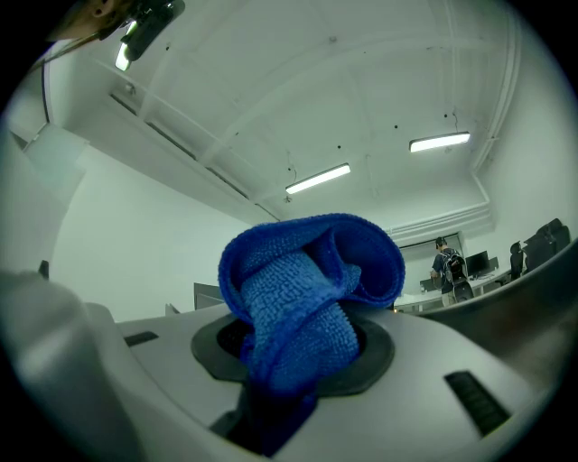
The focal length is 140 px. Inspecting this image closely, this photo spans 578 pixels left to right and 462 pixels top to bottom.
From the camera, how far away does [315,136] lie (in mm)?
2071

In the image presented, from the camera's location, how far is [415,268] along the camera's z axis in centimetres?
225.1

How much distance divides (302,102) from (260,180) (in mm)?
1868

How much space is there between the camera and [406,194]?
246.2cm

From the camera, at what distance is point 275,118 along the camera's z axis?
179.2 centimetres

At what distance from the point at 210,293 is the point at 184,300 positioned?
1459 millimetres

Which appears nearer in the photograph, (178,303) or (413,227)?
(178,303)

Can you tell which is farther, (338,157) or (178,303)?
(338,157)

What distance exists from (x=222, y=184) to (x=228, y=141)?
977mm

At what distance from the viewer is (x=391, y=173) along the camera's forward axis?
97.71 inches

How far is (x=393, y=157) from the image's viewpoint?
85.21 inches

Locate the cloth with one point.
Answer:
(307, 290)

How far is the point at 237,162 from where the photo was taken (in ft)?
8.500

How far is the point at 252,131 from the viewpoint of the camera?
1.973 metres

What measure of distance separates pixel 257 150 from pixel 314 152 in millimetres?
1073

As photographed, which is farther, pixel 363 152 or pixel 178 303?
pixel 363 152

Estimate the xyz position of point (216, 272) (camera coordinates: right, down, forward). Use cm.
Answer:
(-129.1, 73.7, 209.9)

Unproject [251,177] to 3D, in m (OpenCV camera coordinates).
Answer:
(-0.933, -1.191, 2.967)
